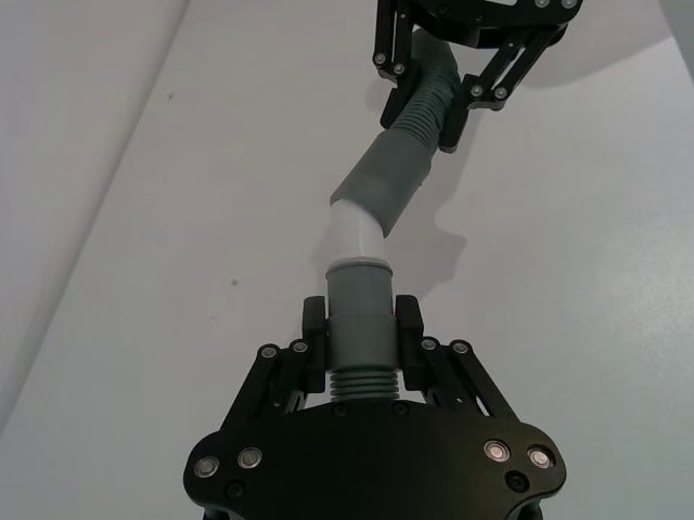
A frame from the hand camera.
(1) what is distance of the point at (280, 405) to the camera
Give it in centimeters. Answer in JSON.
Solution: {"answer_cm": 12.5}
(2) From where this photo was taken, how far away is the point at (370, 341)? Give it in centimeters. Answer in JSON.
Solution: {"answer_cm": 14.4}
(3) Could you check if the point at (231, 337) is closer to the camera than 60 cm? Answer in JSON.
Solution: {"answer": true}
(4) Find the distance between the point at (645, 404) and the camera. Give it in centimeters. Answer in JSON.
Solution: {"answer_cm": 23.7}
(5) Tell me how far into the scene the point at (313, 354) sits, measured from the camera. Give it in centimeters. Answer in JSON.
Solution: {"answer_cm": 14.5}
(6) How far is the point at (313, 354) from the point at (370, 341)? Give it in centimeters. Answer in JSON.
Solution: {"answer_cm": 2.0}
